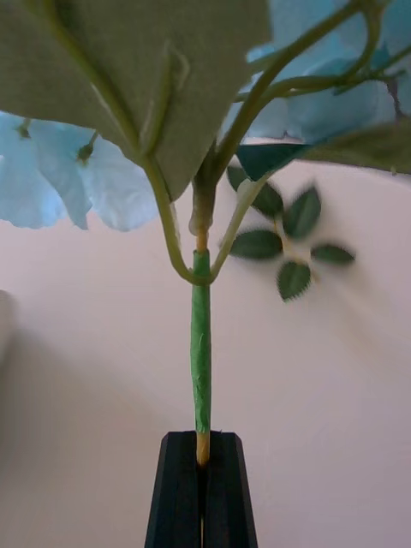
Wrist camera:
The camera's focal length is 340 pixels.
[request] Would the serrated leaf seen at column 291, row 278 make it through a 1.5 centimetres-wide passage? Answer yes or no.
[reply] No.
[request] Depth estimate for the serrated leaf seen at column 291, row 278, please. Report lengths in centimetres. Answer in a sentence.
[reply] From the viewpoint of this photo, the serrated leaf seen at column 291, row 278 is 31.8 centimetres away.
